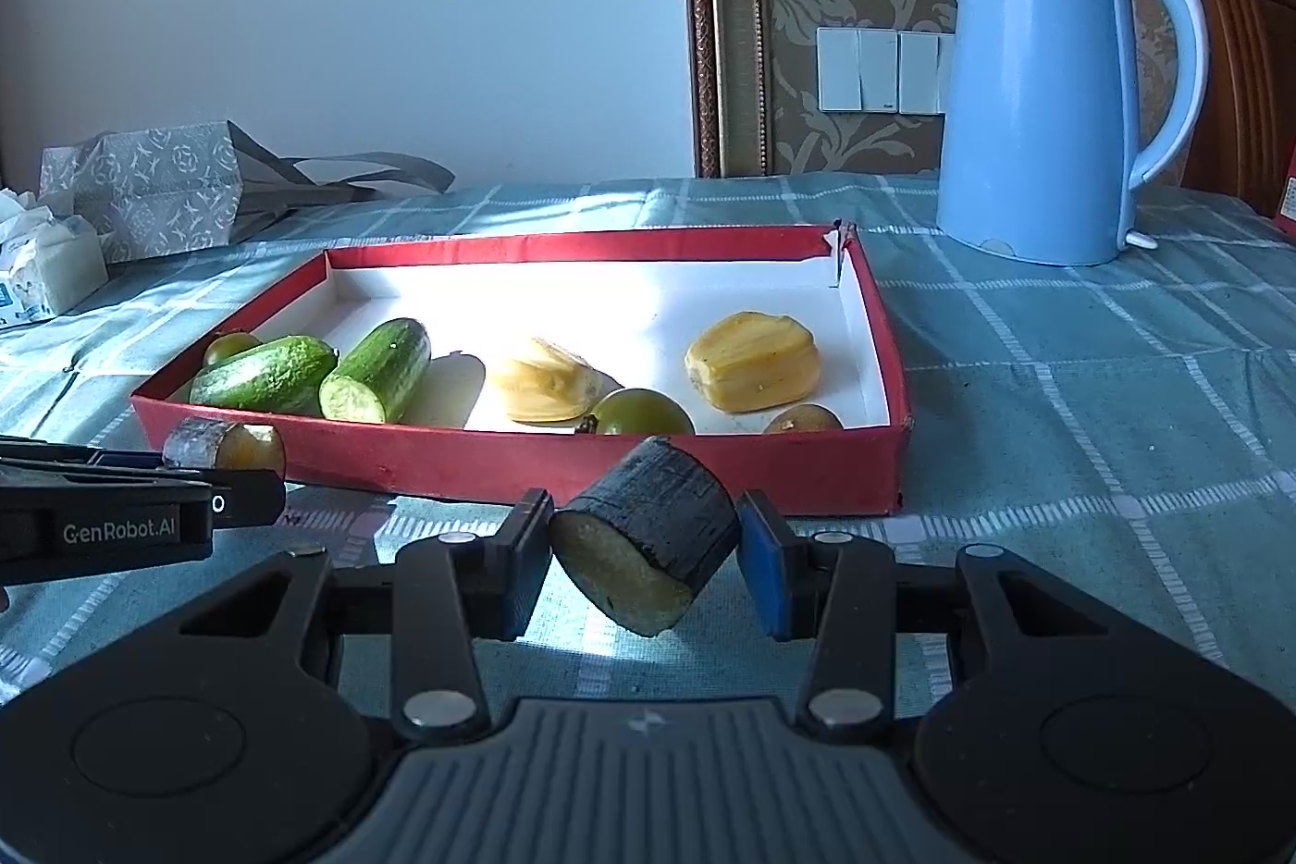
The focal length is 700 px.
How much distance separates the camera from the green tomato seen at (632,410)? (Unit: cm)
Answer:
22.2 cm.
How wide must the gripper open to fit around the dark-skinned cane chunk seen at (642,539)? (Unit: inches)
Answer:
Just about 1.4 in.
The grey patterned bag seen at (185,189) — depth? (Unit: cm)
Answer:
Looks like 54.1 cm.
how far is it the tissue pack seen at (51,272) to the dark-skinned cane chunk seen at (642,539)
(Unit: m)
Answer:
Just about 0.619 m.
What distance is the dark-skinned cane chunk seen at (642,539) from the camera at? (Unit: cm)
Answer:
12.0 cm, roughly.
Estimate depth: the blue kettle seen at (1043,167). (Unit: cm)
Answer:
Roughly 39.4 cm.
